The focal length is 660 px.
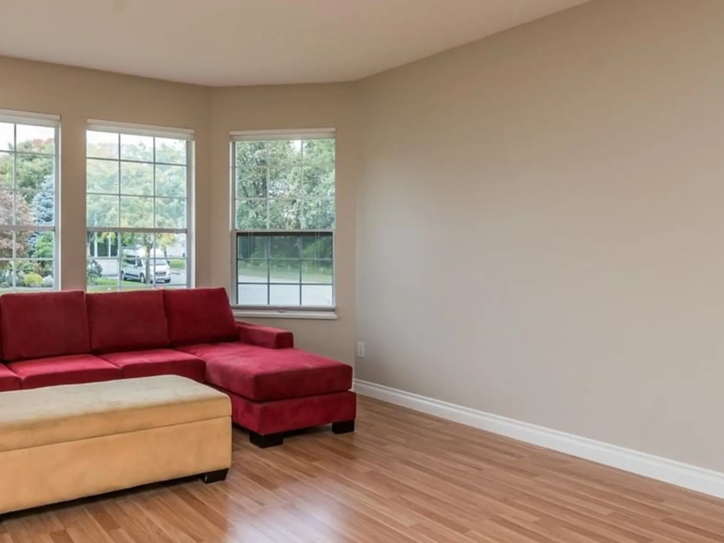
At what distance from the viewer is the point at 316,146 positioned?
18.4ft

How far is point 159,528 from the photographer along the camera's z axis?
277cm

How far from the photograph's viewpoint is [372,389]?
5413mm

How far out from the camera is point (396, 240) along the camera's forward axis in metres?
5.21

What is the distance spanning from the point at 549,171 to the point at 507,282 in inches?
29.5

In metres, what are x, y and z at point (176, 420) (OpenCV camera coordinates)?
(-0.93, 0.74, 3.16)

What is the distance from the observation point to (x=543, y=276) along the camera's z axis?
166 inches

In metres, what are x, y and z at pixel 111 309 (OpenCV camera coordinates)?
(-1.85, 0.28, 4.59)

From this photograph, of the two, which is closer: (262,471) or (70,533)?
(70,533)

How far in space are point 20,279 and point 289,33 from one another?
2697 mm

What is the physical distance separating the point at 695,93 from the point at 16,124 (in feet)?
14.4

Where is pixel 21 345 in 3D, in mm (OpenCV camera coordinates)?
(-2273, 496, 4100)

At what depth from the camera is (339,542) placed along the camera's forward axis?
8.99 ft

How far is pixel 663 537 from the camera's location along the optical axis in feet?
9.77

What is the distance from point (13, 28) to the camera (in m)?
3.90

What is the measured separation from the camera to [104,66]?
4848 mm

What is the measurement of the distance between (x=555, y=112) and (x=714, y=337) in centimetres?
154

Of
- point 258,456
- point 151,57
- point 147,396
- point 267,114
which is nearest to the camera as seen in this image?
point 147,396

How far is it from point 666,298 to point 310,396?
207 centimetres

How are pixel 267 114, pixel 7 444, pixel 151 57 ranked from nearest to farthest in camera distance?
pixel 7 444, pixel 151 57, pixel 267 114

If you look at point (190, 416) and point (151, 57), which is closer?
point (190, 416)

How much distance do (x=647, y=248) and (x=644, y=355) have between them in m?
0.57
